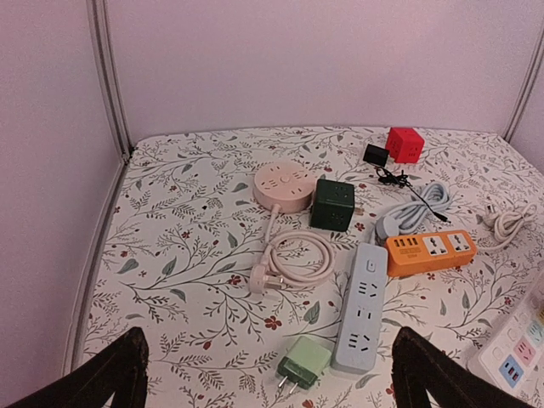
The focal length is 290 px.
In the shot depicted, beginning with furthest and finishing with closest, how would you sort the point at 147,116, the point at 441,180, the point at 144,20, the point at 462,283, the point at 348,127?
the point at 348,127 → the point at 147,116 → the point at 441,180 → the point at 144,20 → the point at 462,283

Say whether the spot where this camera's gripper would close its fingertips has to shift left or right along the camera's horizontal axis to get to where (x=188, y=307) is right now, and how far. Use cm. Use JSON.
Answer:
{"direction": "left", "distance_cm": 9.9}

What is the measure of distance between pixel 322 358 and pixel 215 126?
1.736ft

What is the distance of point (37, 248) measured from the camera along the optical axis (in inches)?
11.04

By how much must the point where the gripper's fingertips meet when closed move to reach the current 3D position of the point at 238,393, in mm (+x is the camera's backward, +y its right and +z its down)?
(-159, -32, 148)

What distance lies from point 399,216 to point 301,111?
1.116 ft

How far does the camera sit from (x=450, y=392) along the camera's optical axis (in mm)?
55

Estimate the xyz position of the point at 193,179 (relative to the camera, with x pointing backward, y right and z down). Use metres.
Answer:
(-0.506, -0.136, -0.035)

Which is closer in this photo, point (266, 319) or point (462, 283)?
point (266, 319)

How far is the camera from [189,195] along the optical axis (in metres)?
0.47

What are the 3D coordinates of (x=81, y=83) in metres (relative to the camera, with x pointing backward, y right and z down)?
(-0.407, -0.330, -0.203)

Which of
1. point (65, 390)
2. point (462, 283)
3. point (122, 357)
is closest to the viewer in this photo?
point (65, 390)

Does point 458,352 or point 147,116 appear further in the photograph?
point 147,116

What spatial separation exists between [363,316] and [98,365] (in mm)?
290

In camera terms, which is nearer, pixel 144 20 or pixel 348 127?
pixel 144 20

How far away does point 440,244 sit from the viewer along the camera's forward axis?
37.1cm

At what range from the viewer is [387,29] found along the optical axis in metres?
0.53

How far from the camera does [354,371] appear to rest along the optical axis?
26.0cm

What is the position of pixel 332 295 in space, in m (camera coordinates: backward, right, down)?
(-0.347, 0.080, 0.121)

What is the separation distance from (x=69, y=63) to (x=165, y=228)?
0.32 metres

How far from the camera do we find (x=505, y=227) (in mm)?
413

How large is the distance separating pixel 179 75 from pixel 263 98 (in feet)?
0.61

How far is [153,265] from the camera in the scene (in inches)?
14.45

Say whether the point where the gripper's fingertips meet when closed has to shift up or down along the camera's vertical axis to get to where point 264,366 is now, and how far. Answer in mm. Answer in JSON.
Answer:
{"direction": "down", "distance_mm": 127}

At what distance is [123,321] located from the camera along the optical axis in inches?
11.83

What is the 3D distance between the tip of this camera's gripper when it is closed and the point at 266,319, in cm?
24.4

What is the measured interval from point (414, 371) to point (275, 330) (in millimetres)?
255
